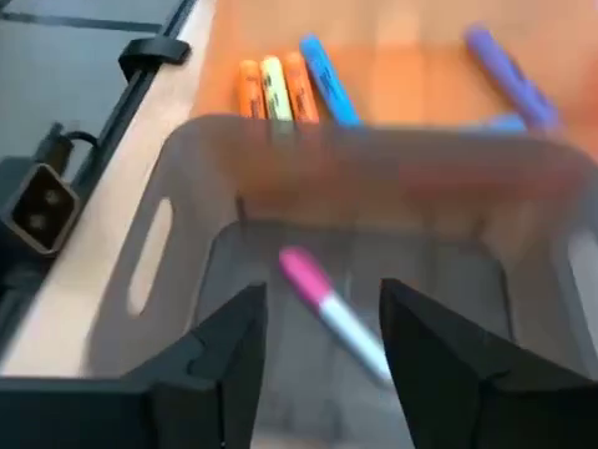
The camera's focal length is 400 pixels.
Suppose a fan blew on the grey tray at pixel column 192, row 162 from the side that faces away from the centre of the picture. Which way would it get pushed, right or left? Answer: right
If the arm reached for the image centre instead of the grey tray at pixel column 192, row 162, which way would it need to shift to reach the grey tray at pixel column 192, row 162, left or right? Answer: left
